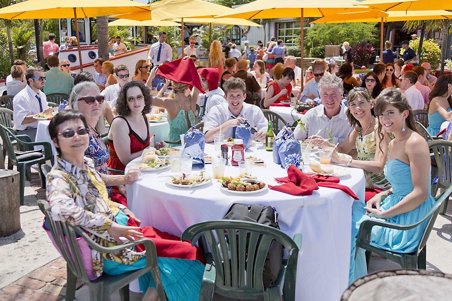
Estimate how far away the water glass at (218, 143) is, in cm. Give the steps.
Endpoints: (218, 133), (218, 151)
Actual size ~ 16.2 cm
Apparent size = 151 - 133 = 18 px
Focal length ~ 360 px
Distance = focal length * actual size / apparent size = 360 * 16.2 / 18 = 324.0 cm
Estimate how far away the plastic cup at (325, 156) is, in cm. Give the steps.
Endpoints: (326, 147), (326, 164)
Actual size ~ 13.9 cm
Apparent size = 164 - 147 = 17 px
Distance = focal length * actual size / apparent size = 360 * 13.9 / 17 = 294.4 cm
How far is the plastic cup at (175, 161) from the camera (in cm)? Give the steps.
Endpoints: (174, 151), (175, 171)
Actual size ~ 16.7 cm
Apparent size = sqrt((175 - 174)**2 + (171 - 151)**2) = 20 px
Distance = focal length * actual size / apparent size = 360 * 16.7 / 20 = 300.6 cm
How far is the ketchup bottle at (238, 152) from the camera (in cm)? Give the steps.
Endpoints: (238, 138), (238, 165)
Actual size ~ 22.3 cm
Apparent size = 165 - 138 = 27 px
Distance = focal length * actual size / apparent size = 360 * 22.3 / 27 = 297.3 cm
